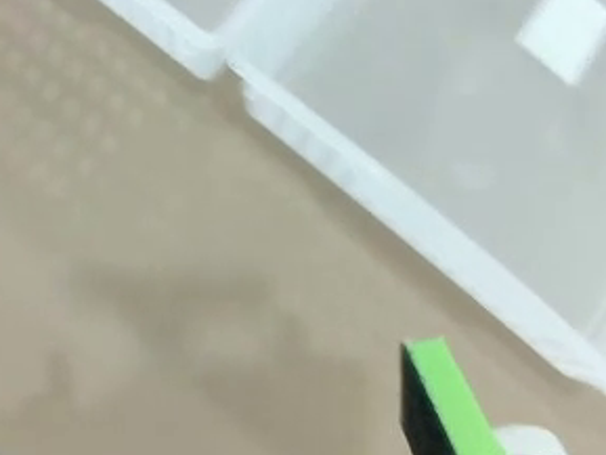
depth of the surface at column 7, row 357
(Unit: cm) 30.1 centimetres.
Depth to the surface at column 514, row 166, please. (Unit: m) 0.343 metres.
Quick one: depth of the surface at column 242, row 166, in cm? 32.6 centimetres.
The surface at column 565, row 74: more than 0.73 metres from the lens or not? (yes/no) No.
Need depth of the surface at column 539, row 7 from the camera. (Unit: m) 0.356 metres.
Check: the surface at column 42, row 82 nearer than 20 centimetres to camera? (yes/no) No.
